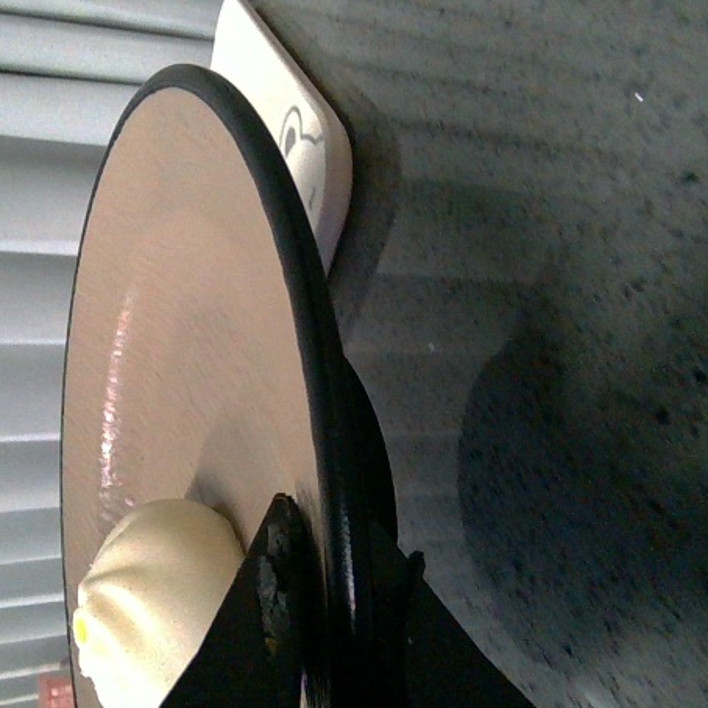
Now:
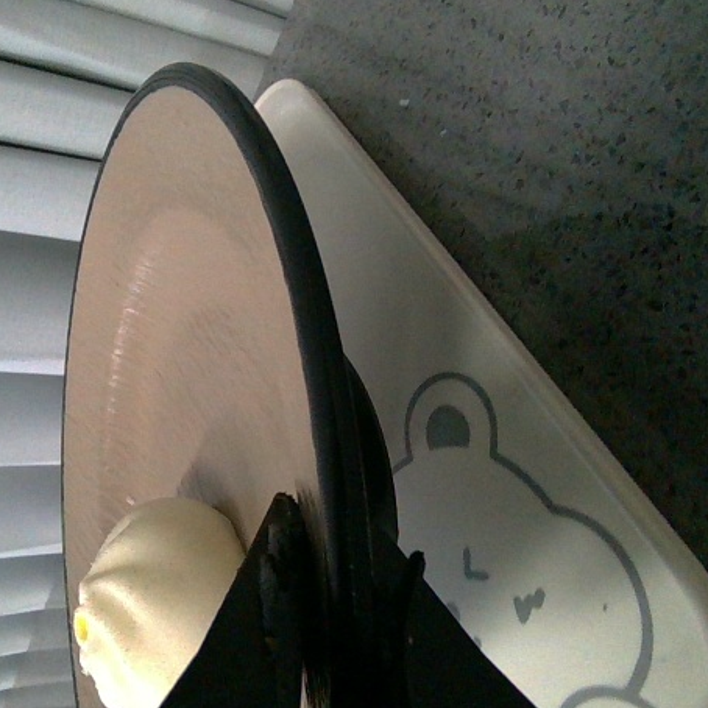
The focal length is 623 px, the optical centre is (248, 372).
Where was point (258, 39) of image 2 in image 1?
out of view
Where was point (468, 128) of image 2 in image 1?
out of view
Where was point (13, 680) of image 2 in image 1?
hidden
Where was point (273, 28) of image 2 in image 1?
out of view
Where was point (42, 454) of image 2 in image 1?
hidden
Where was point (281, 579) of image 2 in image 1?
on the gripper
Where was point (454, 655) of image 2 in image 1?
on the gripper
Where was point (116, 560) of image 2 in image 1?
moved
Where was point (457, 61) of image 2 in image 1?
out of view
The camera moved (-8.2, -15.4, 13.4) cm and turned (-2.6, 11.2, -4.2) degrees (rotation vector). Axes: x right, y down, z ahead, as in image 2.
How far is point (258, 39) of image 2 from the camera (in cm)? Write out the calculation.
In image 1: out of view, so can't triangulate
Estimated depth ≈ 28.9 cm
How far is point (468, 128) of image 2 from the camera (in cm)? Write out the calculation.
In image 1: out of view, so can't triangulate
Estimated depth ≈ 17.6 cm
